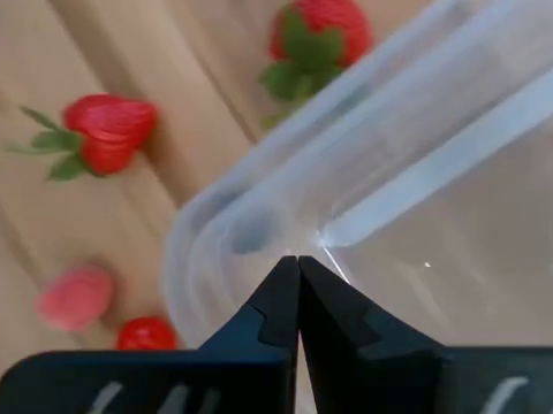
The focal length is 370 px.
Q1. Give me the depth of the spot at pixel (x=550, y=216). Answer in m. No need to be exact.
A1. approx. 0.13 m

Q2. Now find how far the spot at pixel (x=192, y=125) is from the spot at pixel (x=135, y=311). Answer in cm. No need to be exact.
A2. approx. 9 cm

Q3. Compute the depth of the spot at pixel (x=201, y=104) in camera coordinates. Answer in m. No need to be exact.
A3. approx. 0.15 m

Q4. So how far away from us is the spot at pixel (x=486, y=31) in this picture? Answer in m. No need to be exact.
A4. approx. 0.12 m

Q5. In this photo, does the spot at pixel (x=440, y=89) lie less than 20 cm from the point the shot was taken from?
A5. yes

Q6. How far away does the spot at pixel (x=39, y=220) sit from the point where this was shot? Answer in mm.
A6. approx. 180 mm

